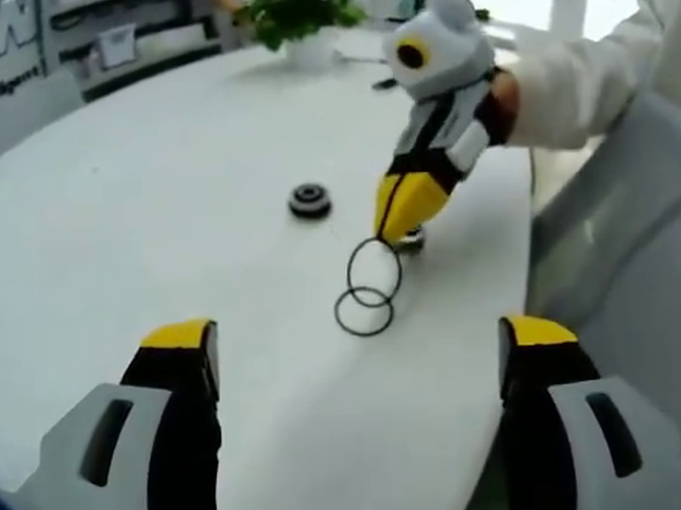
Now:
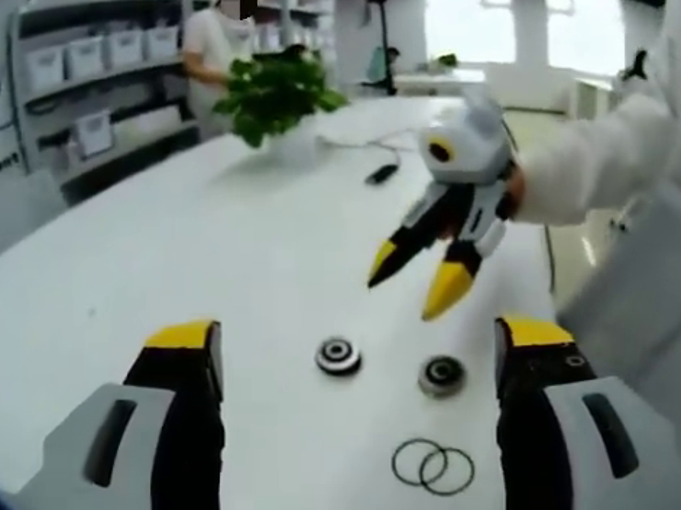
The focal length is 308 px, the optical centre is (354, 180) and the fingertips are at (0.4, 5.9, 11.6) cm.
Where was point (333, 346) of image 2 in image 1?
[306, 189]
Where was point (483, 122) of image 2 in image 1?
[456, 15]
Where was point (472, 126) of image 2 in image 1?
[443, 20]
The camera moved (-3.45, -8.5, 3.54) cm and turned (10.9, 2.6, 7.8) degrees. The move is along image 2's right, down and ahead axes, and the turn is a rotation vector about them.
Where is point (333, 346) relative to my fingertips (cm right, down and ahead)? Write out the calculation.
Same point in image 1: (306, 189)
Lens distortion: too large to triangulate
Depth ≈ 26.6 cm
Right of the camera ≈ -2.0 cm
Down from the camera ≈ 16.1 cm
Offset = (right, down, depth) − fingertips = (-2.0, 16.1, 26.6) − (0.4, 5.9, 11.6) = (-2.4, 10.2, 15.0) cm
Between the fingers? no
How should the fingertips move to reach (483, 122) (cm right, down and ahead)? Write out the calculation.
Same point in image 1: (456, 15)
Lens distortion: too large to triangulate
Depth ≈ 24.0 cm
Right of the camera ≈ 10.9 cm
Down from the camera ≈ -4.9 cm
Offset = (right, down, depth) − fingertips = (10.9, -4.9, 24.0) − (0.4, 5.9, 11.6) = (10.5, -10.8, 12.4) cm
Between the fingers? no
